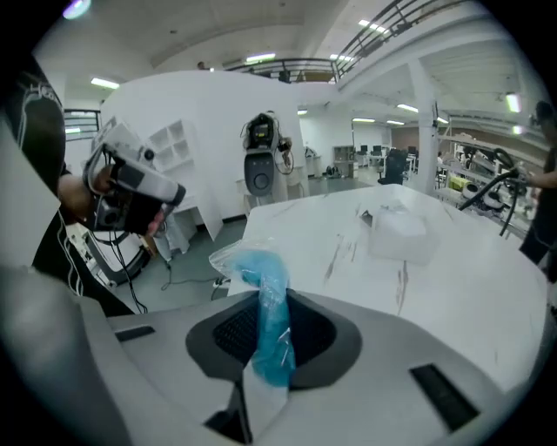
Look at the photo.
The estimated depth of the surface at (224, 212) from the camera is 2.30 m.
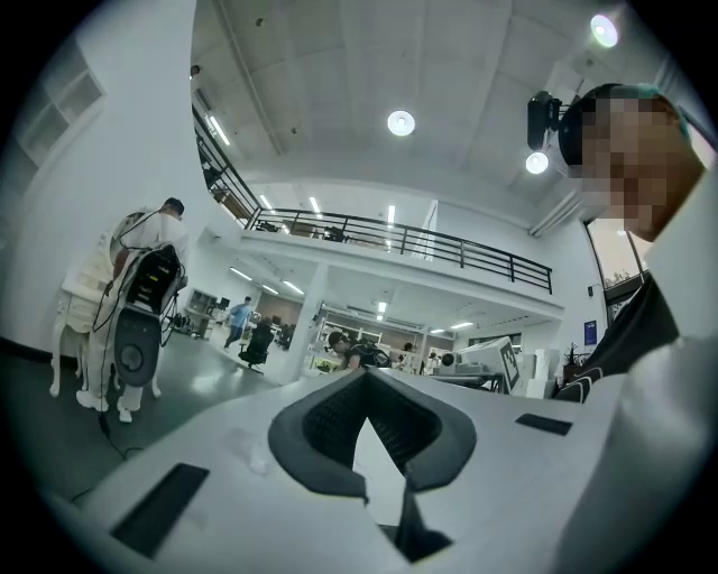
The estimated depth of the surface at (469, 158) from the camera is 3.16 m.
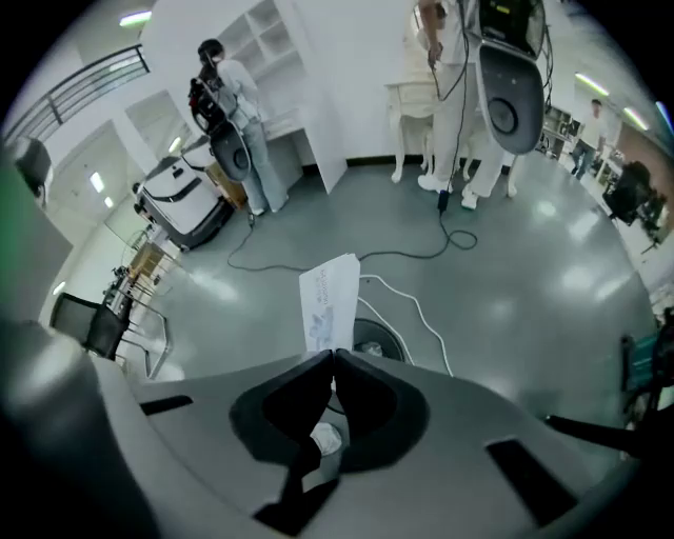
The estimated depth of the surface at (204, 352) from the camera is 0.77 m.
